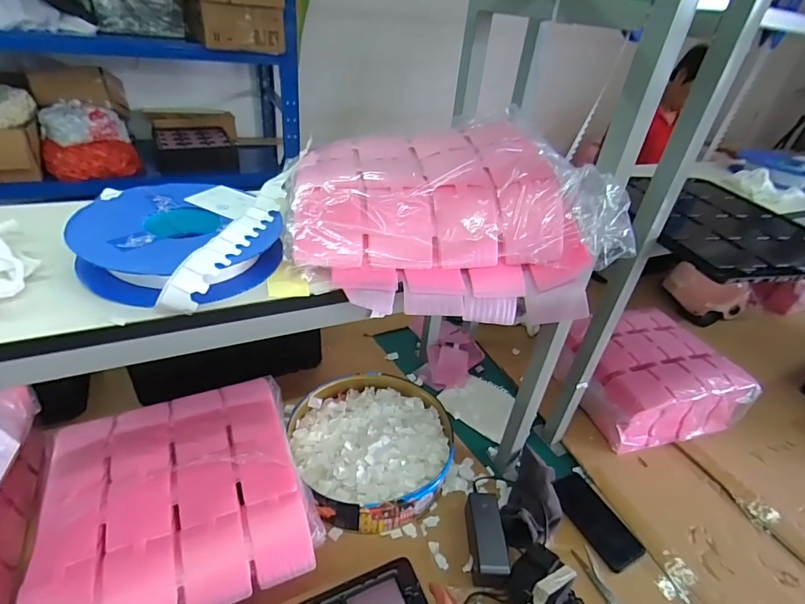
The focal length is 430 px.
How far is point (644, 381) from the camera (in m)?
0.930
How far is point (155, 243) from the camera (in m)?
0.450
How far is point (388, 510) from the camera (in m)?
0.792
